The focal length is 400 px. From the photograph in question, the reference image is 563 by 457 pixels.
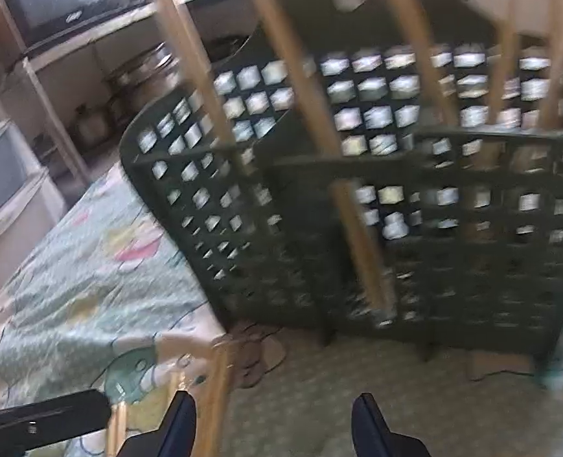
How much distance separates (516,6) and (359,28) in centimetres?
6.8

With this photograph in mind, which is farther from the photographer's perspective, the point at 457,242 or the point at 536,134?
the point at 457,242

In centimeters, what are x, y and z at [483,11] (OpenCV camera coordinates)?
(8.0, -9.3, 13.0)

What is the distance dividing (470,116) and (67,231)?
392 mm

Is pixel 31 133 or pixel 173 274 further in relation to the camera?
pixel 31 133

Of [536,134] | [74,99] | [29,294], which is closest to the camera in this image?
[536,134]

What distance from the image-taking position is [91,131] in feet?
3.754

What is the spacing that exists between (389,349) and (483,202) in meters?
0.090

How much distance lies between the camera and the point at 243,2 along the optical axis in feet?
5.233

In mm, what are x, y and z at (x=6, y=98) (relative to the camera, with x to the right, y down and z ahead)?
(-663, -360, 776)

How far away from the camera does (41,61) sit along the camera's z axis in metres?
0.747

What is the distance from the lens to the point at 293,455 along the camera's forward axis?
0.143 meters

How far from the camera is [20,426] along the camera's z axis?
0.122 meters

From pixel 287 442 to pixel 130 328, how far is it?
5.34 inches

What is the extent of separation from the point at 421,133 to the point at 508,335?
3.85 inches

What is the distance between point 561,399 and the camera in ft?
0.396

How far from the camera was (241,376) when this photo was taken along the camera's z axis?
0.183 m

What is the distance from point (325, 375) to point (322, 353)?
0.013 m

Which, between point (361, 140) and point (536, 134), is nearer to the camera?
point (536, 134)

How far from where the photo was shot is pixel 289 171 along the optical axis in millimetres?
132

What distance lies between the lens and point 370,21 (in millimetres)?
152

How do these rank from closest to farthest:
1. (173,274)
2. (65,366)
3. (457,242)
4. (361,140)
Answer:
(457,242), (361,140), (65,366), (173,274)

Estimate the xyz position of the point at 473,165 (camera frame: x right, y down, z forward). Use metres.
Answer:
(0.055, -0.020, 0.105)
